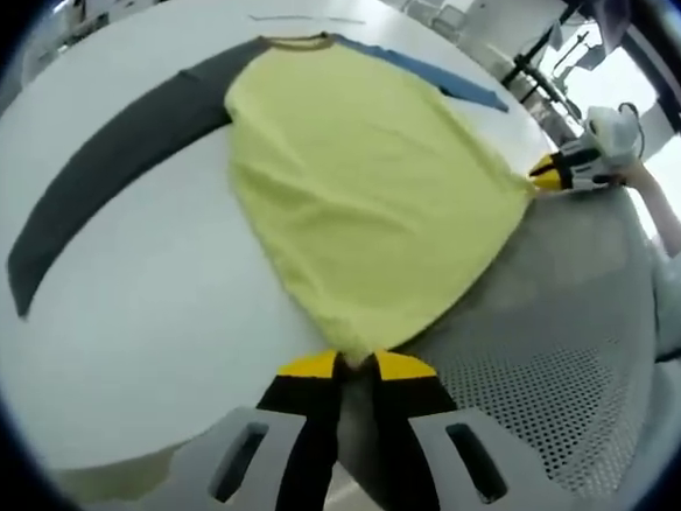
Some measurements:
farther from camera: point (325, 408) or the garment at (367, 195)?
I'd go with the garment at (367, 195).
farther from camera: point (510, 138) or point (310, 281)?
I'd go with point (510, 138).
farther from camera: point (241, 181) or point (171, 240)?
I'd go with point (241, 181).
farther from camera: point (342, 183) or point (342, 314)?
I'd go with point (342, 183).
